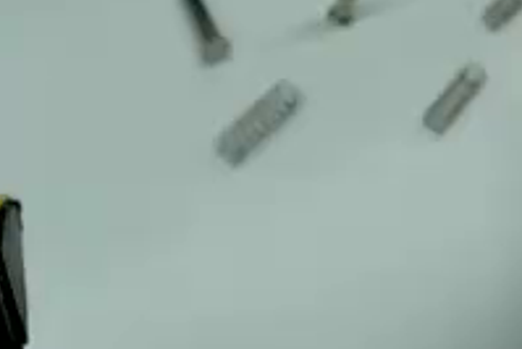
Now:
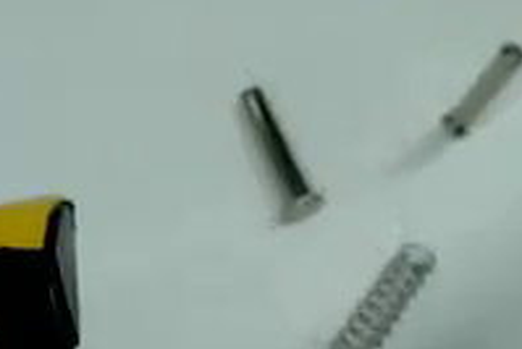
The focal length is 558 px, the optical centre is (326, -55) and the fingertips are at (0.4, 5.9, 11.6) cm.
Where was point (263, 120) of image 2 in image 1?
[192, 0]
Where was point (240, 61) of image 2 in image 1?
out of view
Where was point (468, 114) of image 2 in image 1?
[347, 6]
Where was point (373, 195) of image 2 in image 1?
[265, 56]
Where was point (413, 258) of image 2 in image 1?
[285, 93]
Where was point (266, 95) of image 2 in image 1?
out of view
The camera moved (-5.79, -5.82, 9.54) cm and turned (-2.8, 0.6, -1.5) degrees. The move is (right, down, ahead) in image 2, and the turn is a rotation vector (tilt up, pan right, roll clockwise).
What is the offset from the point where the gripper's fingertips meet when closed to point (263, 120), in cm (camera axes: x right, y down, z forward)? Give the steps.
Same point in image 1: (192, 0)
Lens distortion: small
Without the rotation = (192, 0) rotated by (2.8, -0.6, 1.5) degrees = (185, -31)
Disparity in y = -31 − 120 = -151 px
Pixels from centre = -31 − (-55) = 24 px
Depth = (focal length × move down − pixels from centre × move ahead) ÷ disparity = (558 × (-5.82) − 24 × 9.54) ÷ (-151) = (-3247.56 − 228.96) ÷ (-151) = -3476.52 ÷ (-151) = 23.0 cm
Right of the camera ≈ -2.7 cm
Down from the camera ≈ 7.5 cm
Offset = (right, down, depth) − fingertips = (-2.7, 7.5, 23.0) − (0.4, 5.9, 11.6) = (-3.1, 1.6, 11.4) cm
Between the fingers? no
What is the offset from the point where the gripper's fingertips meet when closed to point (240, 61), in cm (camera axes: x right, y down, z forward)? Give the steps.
Same point in image 1: out of view, so can't triangulate
Depth by eye ≈ 25.0 cm
Right of the camera ≈ -4.0 cm
Down from the camera ≈ 5.3 cm
Offset = (right, down, depth) − fingertips = (-4.0, 5.3, 25.0) − (0.4, 5.9, 11.6) = (-4.4, -0.6, 13.4) cm
Between the fingers? no
